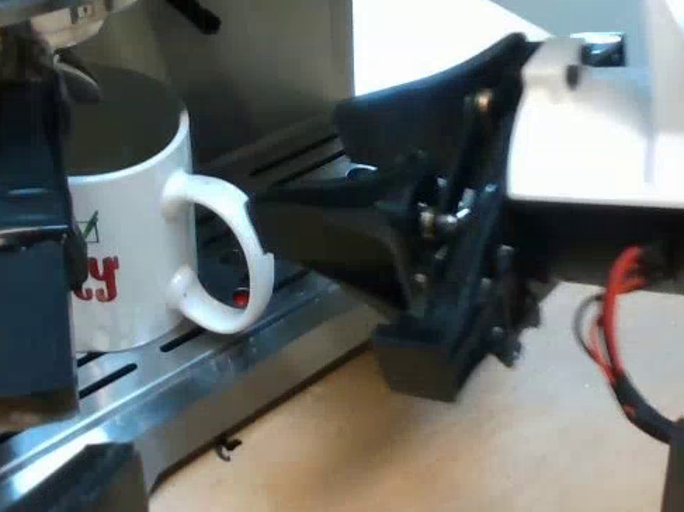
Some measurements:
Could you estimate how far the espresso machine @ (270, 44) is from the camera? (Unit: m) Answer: 0.457
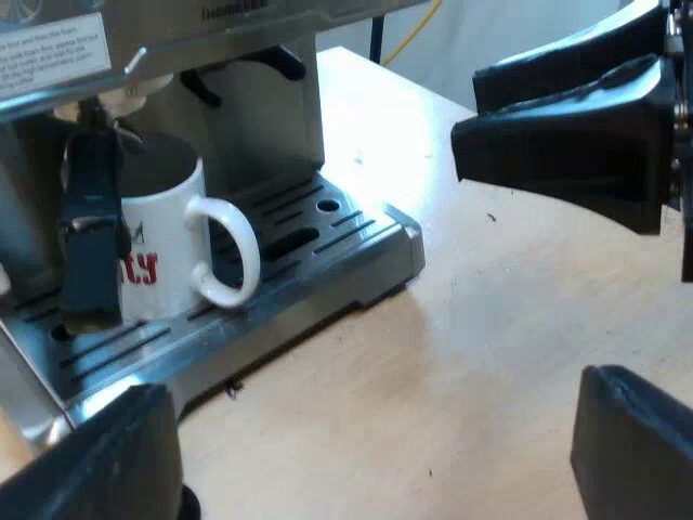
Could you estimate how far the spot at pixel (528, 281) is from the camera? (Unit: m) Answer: 0.574
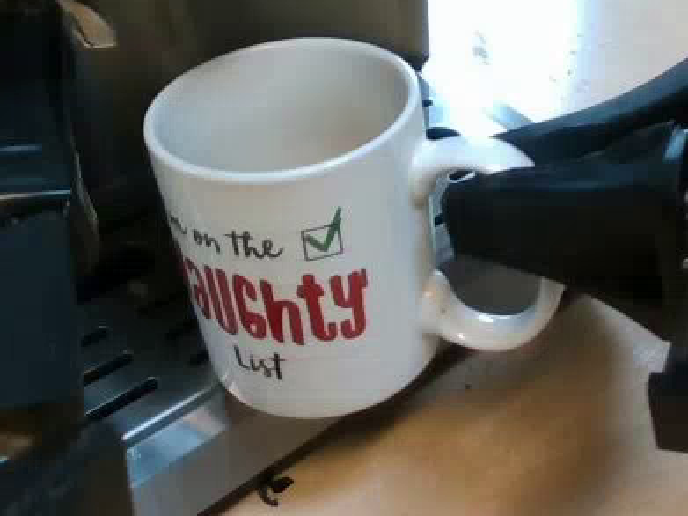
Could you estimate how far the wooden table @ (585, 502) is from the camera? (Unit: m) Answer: 0.396
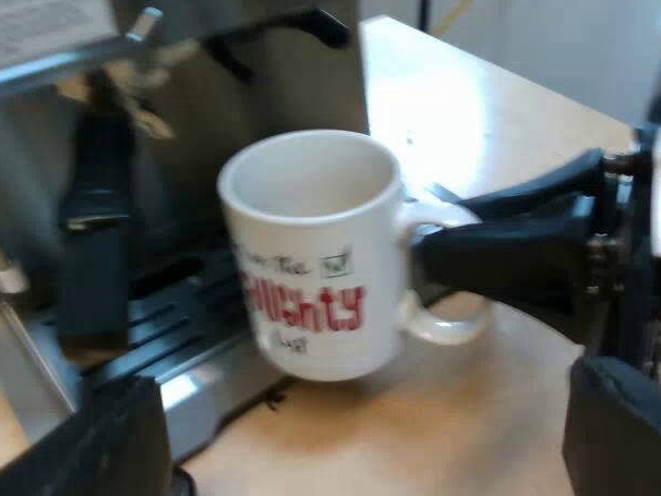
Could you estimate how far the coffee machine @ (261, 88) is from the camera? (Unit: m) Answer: 0.437
